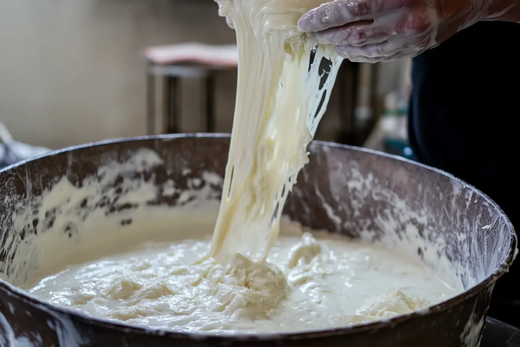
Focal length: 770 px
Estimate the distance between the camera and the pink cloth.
248 cm
